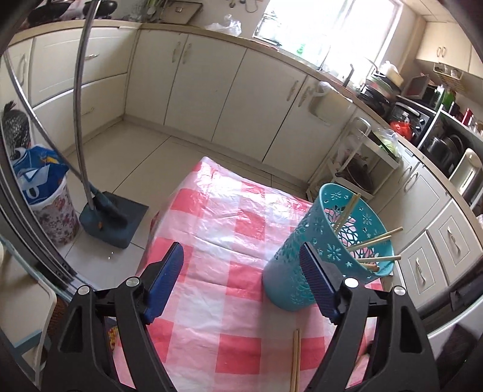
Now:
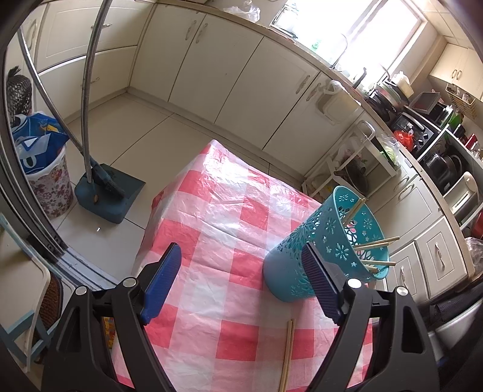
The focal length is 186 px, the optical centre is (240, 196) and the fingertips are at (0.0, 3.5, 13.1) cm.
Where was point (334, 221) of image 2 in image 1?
[321, 220]
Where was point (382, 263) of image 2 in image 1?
[387, 259]
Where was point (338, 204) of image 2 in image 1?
[332, 203]
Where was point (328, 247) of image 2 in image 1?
[319, 249]
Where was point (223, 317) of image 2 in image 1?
[221, 331]
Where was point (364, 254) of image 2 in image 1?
[368, 251]
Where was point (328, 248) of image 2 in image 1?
[319, 250]
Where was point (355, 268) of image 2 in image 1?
[351, 268]
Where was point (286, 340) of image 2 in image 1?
[293, 351]
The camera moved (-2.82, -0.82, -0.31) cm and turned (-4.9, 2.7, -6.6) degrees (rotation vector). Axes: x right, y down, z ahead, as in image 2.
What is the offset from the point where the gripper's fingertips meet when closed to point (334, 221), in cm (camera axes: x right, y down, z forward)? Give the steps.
Match in image 1: (321, 220)
Lens distortion: too large to triangulate
Depth by eye: about 16.6 cm
Right of the camera: about 9.2 cm
Down from the camera: about 2.5 cm
From the fingertips = (right, down, depth) - fingertips = (9.2, 2.5, 16.6) - (0.0, 3.5, 13.1) = (9.2, -1.0, 3.5) cm
Between the fingers? no
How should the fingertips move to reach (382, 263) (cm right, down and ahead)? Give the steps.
Match in image 1: (387, 259)
Lens distortion: too large to triangulate
Depth by eye: about 17.0 cm
Right of the camera: about 17.8 cm
Down from the camera: about 8.5 cm
From the fingertips = (right, down, depth) - fingertips = (17.8, 8.5, 17.0) - (0.0, 3.5, 13.1) = (17.8, 5.0, 3.9) cm
Between the fingers? no
